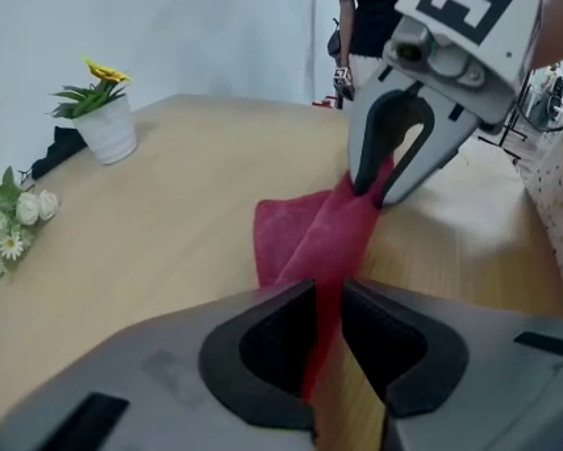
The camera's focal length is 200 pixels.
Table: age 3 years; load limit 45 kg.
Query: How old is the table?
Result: The table is 3 years old.
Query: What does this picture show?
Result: Two robotic grippers are handling a red cloth above a light wooden table, with decorative flowers off to the left.
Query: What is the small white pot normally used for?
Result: Holding a plant
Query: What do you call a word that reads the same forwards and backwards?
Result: A palindrome
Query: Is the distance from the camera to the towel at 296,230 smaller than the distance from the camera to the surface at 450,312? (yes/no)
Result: no
